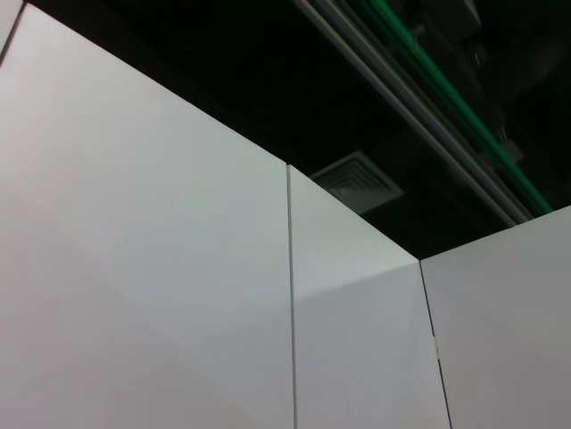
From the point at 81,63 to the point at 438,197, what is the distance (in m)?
3.58

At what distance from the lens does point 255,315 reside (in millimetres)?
643

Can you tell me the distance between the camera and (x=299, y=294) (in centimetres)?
73.2

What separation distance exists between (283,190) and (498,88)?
290.2cm

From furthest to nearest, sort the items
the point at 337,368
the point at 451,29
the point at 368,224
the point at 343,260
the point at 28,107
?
the point at 451,29
the point at 368,224
the point at 343,260
the point at 337,368
the point at 28,107

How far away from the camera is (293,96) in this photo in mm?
2871

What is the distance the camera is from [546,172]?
4.09m

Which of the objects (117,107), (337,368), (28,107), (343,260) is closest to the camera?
(28,107)

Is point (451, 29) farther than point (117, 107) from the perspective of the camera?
Yes

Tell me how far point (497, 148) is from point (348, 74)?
1.09 meters

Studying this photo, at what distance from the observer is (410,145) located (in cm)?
337.7

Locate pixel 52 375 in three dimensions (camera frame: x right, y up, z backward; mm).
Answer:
(-181, -126, -436)

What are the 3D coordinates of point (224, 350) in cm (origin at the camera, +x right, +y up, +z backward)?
(-5.9, -14.2, -58.0)

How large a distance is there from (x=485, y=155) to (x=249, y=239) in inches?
114.44

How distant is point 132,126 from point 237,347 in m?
0.28

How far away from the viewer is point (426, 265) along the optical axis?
111.5 centimetres

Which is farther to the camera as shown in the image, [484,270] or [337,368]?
[484,270]

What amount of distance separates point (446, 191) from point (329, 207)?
10.395 feet

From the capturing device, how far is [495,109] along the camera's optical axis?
136.37 inches

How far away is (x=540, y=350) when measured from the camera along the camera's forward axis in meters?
0.89

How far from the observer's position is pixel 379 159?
11.328 feet

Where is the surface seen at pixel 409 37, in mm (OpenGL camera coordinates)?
(596, 824, -2506)

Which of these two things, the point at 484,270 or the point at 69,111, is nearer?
the point at 69,111
